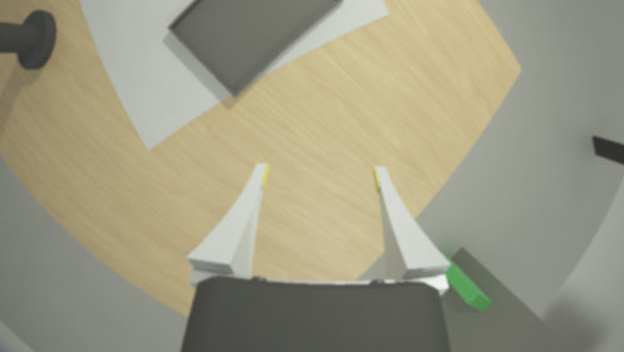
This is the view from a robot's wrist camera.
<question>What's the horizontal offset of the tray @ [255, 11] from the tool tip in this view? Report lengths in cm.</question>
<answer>Left 7.9 cm</answer>
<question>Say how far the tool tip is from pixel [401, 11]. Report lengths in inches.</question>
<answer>Approx. 10.7 in</answer>
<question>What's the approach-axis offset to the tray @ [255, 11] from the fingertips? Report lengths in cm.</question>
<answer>Approx. 20.8 cm</answer>
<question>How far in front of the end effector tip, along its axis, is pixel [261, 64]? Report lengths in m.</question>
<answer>Approx. 0.184 m</answer>
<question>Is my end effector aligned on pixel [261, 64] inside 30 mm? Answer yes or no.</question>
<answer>No</answer>
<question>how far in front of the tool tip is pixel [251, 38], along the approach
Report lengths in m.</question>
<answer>Approx. 0.195 m</answer>
